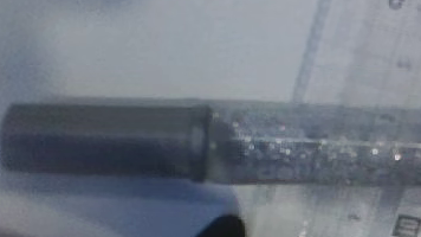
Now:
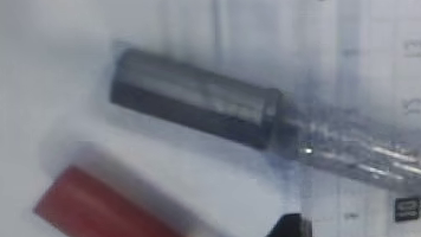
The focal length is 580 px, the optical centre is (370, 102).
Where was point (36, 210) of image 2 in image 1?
out of view
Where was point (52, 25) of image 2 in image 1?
out of view
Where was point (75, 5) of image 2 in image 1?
out of view
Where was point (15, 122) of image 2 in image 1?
out of view
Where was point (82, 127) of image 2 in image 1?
out of view
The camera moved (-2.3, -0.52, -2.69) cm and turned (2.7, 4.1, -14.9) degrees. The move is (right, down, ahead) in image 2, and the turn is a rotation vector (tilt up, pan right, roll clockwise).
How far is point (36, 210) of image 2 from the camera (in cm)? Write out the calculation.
In image 1: out of view, so can't triangulate
Depth by eye ≈ 12.4 cm
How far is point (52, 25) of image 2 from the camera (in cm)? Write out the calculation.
In image 1: out of view, so can't triangulate
Depth by eye ≈ 12.0 cm
